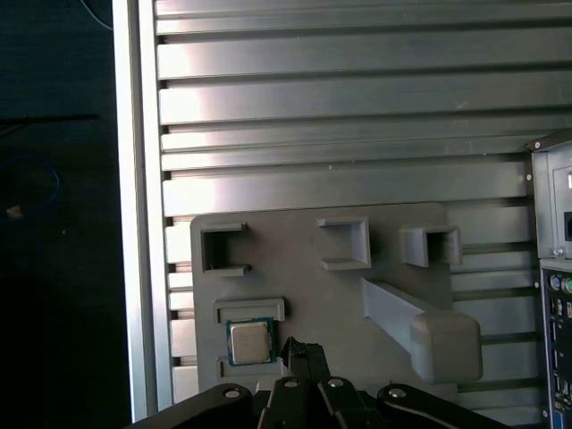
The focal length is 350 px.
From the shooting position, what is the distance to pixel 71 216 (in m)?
1.149

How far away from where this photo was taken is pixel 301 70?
309mm

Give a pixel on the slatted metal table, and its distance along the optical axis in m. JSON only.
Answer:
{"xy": [357, 107], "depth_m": 0.309}

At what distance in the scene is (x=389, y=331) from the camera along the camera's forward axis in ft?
0.784

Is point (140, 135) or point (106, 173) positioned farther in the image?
point (106, 173)

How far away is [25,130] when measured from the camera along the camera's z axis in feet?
3.801

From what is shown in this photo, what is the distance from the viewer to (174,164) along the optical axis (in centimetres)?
30.5

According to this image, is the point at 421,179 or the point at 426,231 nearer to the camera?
the point at 426,231

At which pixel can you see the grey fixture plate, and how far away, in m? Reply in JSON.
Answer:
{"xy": [304, 242], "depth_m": 0.298}

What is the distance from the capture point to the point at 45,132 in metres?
1.159

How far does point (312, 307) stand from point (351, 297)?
3.4 cm

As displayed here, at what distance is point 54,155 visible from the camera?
3.797 feet

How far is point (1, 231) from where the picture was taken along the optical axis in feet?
3.755

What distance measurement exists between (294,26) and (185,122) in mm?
129

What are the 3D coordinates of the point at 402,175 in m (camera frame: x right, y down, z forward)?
(0.101, -0.038, 0.308)

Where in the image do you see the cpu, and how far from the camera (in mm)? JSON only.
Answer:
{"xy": [249, 342], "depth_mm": 280}

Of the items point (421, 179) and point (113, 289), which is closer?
point (421, 179)

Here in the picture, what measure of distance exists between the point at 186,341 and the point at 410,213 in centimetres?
22.1

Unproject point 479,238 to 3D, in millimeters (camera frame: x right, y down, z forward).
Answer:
(170, 17, 308)

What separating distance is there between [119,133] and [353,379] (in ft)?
0.951
